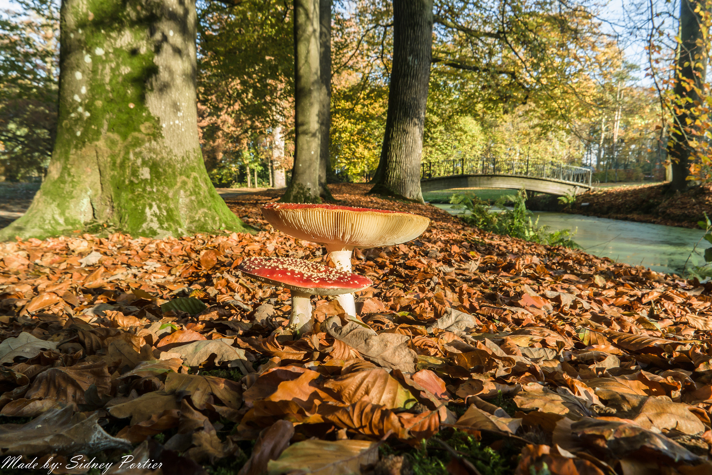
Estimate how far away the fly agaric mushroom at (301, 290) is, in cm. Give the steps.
Edge pixels: (251, 277), (366, 277)
True span ≈ 9.4 cm
Span in the image = 366 − 251 = 115 px
Focal length ≈ 450 px
Depth = focal length × true span ÷ span in the image = 450 × 9.4 ÷ 115 = 36.8 cm
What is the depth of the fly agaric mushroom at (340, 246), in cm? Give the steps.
Edge pixels: (267, 219), (429, 219)
True span ≈ 14.3 cm
Span in the image = 429 − 267 = 162 px
Depth = focal length × true span ÷ span in the image = 450 × 14.3 ÷ 162 = 39.7 cm
